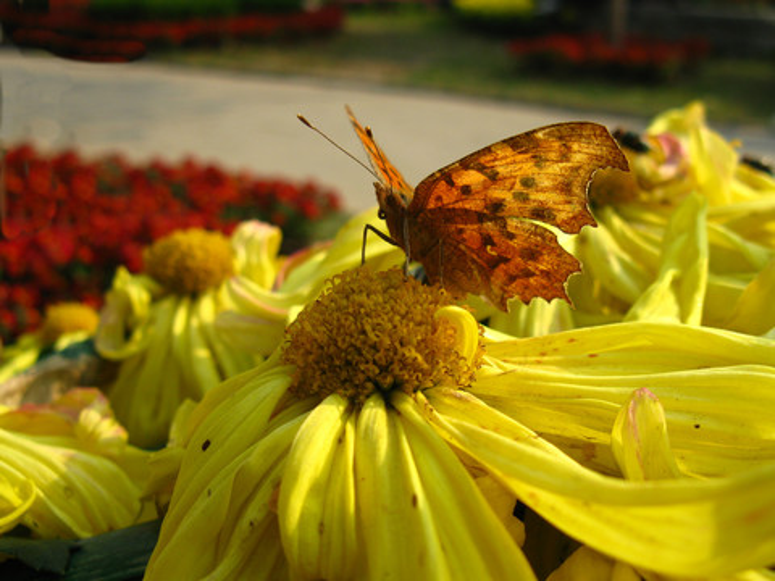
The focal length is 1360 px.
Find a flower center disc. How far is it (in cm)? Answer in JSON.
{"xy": [378, 338], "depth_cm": 16.1}
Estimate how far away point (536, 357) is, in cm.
17.0
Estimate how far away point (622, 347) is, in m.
0.169
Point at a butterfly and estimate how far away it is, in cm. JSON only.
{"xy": [496, 208], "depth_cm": 16.4}
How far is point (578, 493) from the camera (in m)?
0.139
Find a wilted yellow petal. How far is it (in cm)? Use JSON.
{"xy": [678, 270], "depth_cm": 19.6}
